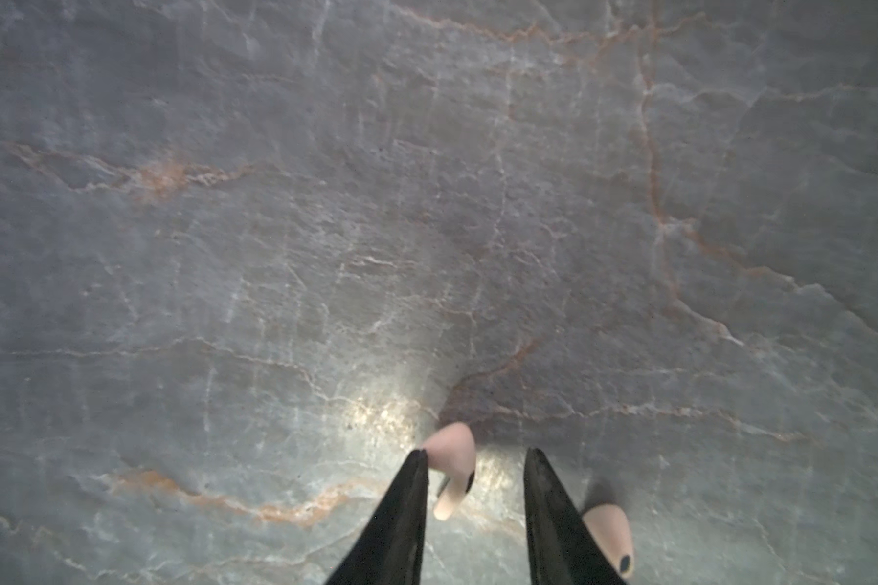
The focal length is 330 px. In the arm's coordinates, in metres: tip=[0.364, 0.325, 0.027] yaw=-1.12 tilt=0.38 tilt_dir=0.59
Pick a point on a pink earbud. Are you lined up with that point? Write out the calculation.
Pink earbud: at (451, 465)
Going straight down, the gripper lands at: (475, 458)
Gap right in the picture: about -0.006 m
Gap up in the picture: about -0.001 m
Picture right, in the arm's axes = (cos(yaw), sin(yaw)) = (cos(-1.12), sin(-1.12)) = (0.436, -0.900)
Picture up, in the arm's axes = (-sin(yaw), cos(yaw)) = (0.900, 0.436)
Move = gap right * picture right + gap up * picture up = -0.006 * (0.436, -0.900) + (-0.001) * (0.900, 0.436) = (-0.004, 0.005) m
New position = tip + move = (0.364, 0.325) + (-0.004, 0.005) = (0.360, 0.330) m
Length of the move = sqrt((-0.004)^2 + 0.005^2) = 0.006 m
Lined up (within 0.02 m)? 0.006 < 0.02, so yes
